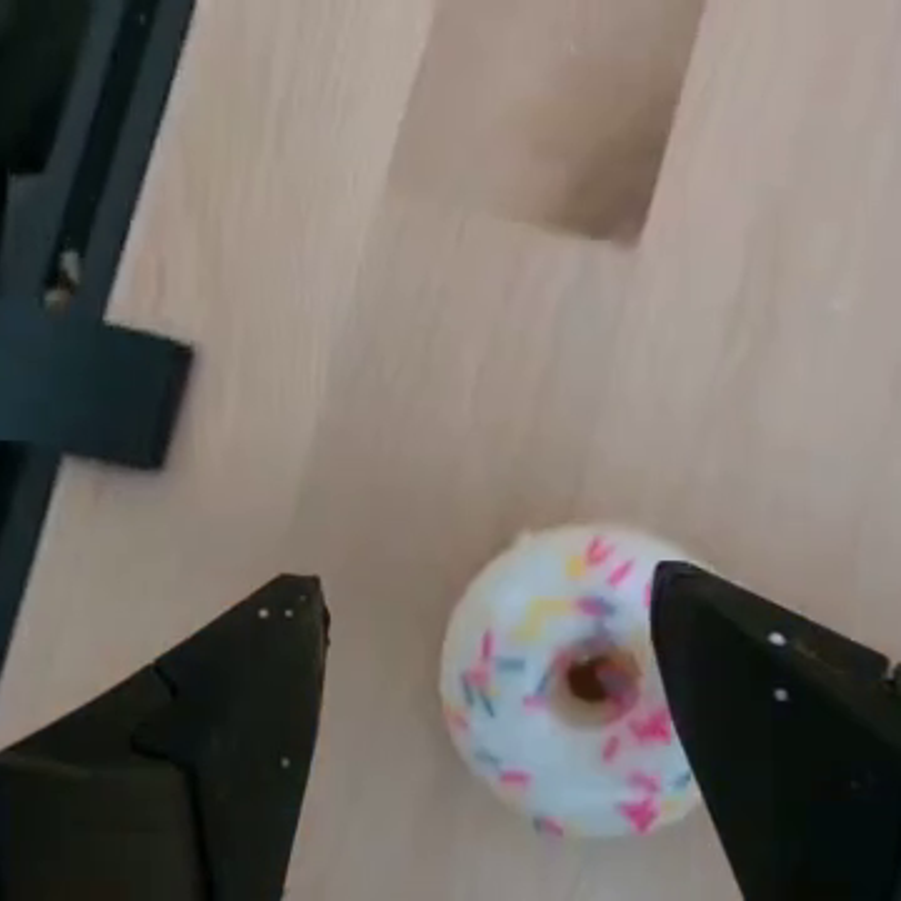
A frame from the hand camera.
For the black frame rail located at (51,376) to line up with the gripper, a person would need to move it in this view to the right.
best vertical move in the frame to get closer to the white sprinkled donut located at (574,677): down
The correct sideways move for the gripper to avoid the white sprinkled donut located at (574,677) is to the left.
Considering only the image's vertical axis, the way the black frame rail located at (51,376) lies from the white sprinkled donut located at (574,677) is up.
